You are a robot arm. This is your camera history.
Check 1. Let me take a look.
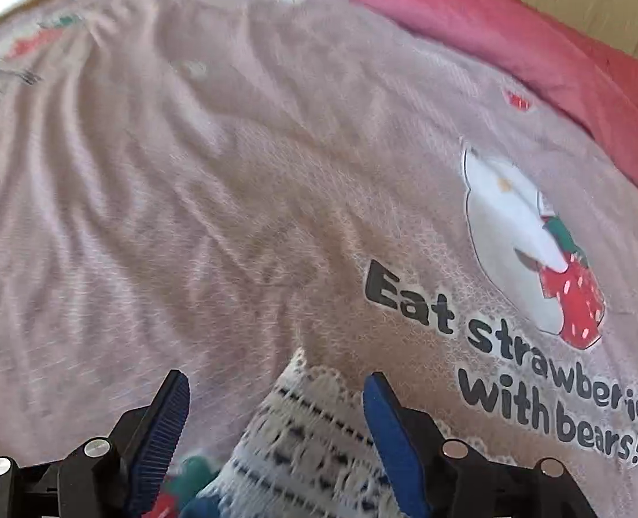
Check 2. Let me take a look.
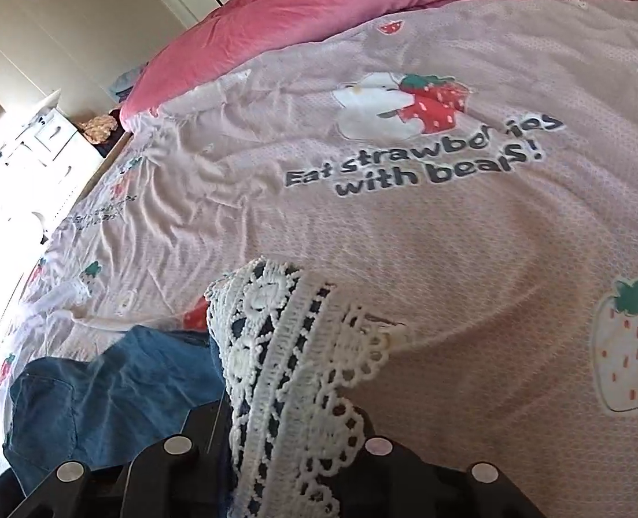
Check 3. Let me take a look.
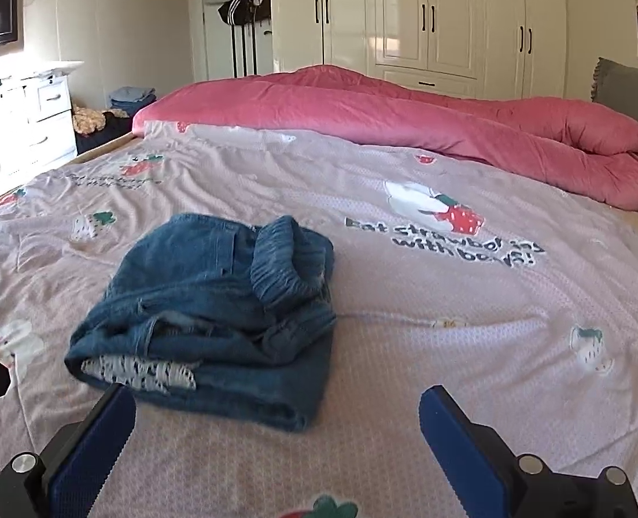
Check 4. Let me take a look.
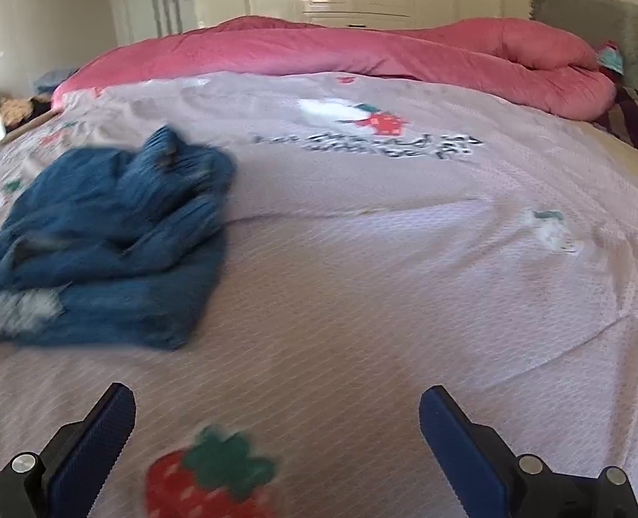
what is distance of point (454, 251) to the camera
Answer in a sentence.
Point (454, 251) sits 20.5 cm from the camera.
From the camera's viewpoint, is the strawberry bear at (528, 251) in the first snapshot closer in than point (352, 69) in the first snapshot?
Yes.
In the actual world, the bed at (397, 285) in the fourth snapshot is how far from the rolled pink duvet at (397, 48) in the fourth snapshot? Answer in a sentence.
The distance from the bed at (397, 285) in the fourth snapshot to the rolled pink duvet at (397, 48) in the fourth snapshot is 66.9 cm.
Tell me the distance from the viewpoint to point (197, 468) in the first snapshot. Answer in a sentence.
The camera sees point (197, 468) in the first snapshot at a depth of 11.2 cm.
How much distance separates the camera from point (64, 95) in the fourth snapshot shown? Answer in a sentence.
The depth of point (64, 95) in the fourth snapshot shown is 73.5 cm.
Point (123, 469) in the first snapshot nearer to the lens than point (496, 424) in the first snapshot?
Yes.
